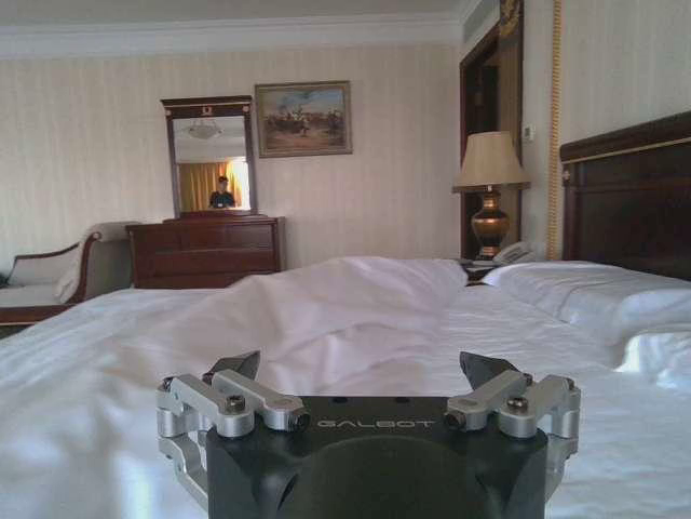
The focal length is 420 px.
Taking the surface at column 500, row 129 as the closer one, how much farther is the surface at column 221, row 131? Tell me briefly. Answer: 2.6 feet, approximately.
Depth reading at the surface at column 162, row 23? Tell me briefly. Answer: Somewhere near 11.0 feet.
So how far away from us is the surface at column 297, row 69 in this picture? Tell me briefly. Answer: About 11.4 feet from the camera.
